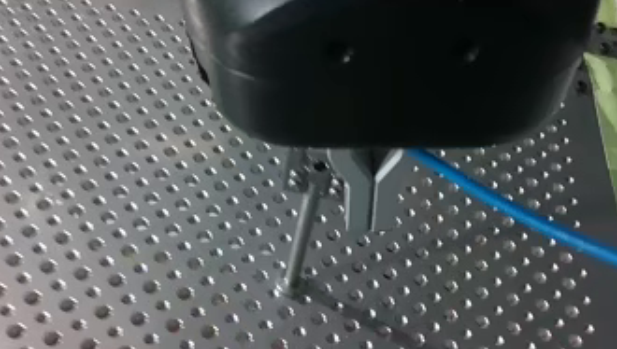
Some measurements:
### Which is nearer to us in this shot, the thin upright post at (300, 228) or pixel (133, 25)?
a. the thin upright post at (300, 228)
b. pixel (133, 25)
a.

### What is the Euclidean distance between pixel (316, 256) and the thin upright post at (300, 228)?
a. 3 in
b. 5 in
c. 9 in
a.

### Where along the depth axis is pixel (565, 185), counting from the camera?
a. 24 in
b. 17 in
b.

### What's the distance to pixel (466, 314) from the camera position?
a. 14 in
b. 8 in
a.

